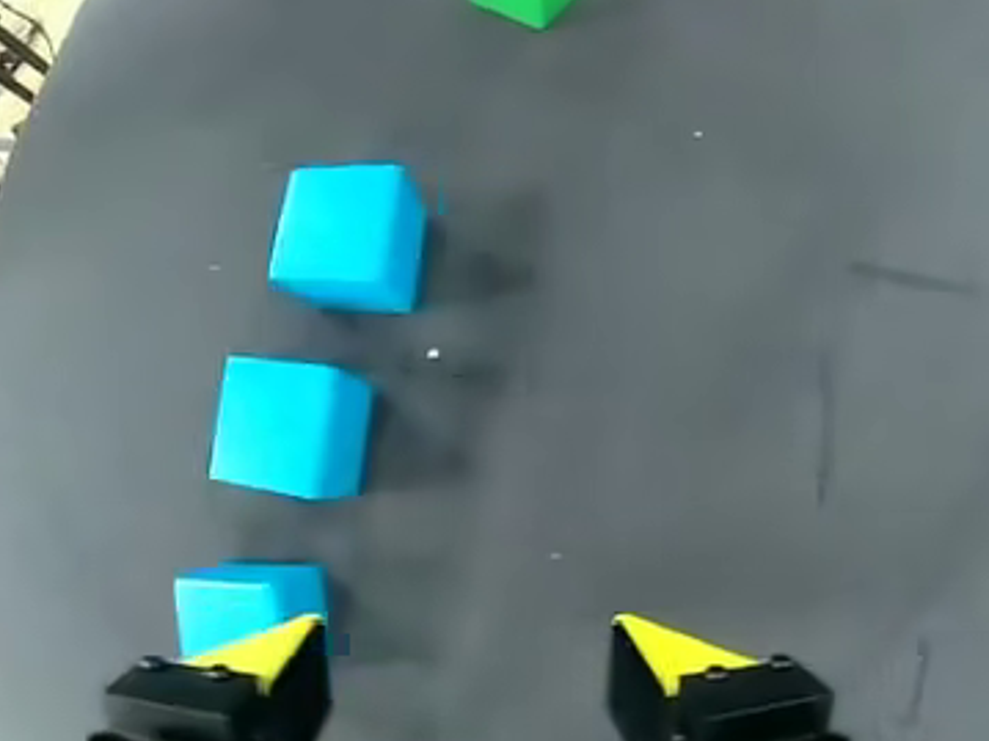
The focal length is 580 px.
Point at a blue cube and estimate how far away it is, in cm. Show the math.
Location: (290, 428)
Edge pixels: (282, 495), (301, 362)
Apparent span = √((301 - 282)² + (495 - 362)²) = 134 px
Real span ≈ 3.0 cm
Depth = focal length · real span / apparent span = 580 · 3.0 / 134 = 13.0 cm
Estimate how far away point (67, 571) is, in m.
0.163
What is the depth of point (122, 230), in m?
0.171
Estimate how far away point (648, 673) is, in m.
0.091
